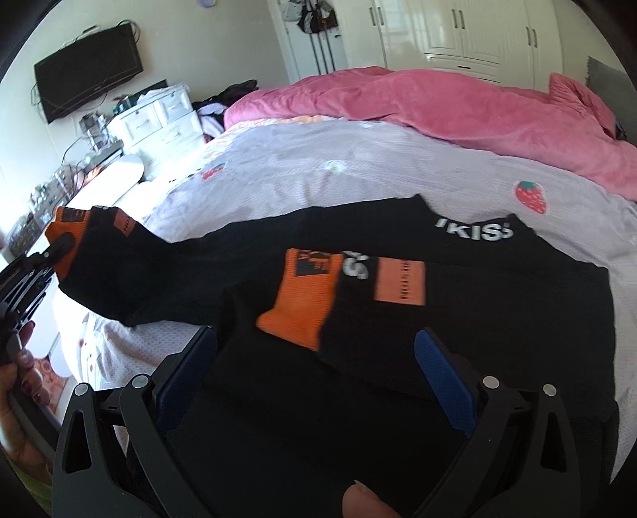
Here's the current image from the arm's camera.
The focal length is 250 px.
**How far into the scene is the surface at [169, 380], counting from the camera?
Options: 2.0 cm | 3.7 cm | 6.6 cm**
6.6 cm

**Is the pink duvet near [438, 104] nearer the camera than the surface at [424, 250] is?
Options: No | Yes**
No

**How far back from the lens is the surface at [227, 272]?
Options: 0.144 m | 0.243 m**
0.243 m

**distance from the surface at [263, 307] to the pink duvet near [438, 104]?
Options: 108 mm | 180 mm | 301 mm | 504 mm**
504 mm

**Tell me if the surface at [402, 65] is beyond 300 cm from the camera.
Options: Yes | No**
No

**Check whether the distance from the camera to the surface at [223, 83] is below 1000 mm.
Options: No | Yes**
No

